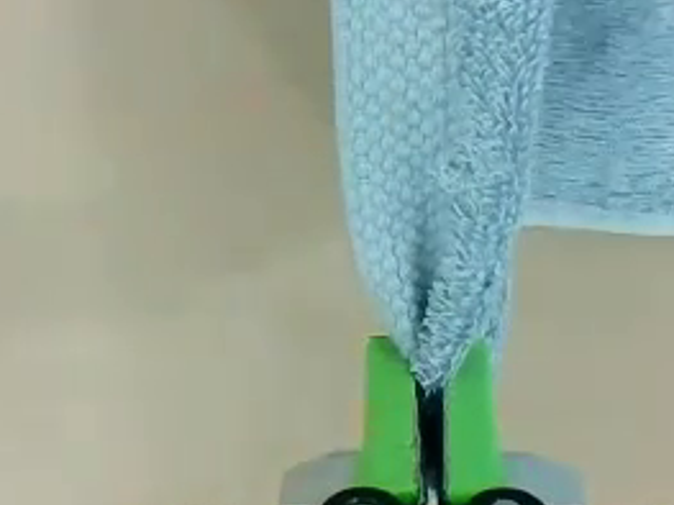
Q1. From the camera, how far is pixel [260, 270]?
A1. About 25.8 centimetres.

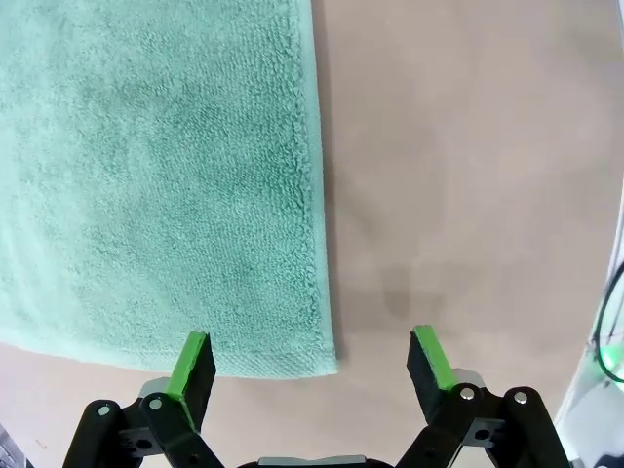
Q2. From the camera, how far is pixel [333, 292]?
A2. About 15.5 centimetres.

